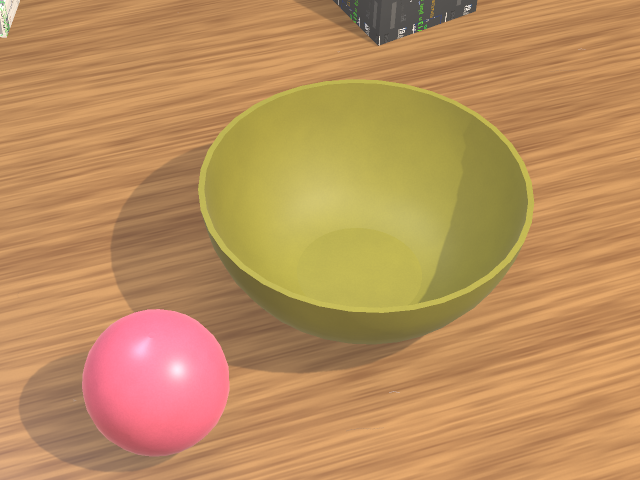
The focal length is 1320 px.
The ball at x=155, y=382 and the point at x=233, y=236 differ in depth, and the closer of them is the ball at x=155, y=382.
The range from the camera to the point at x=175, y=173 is 749 mm.
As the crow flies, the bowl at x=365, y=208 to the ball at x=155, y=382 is 197 mm.
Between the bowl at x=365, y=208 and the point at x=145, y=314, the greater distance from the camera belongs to the bowl at x=365, y=208.
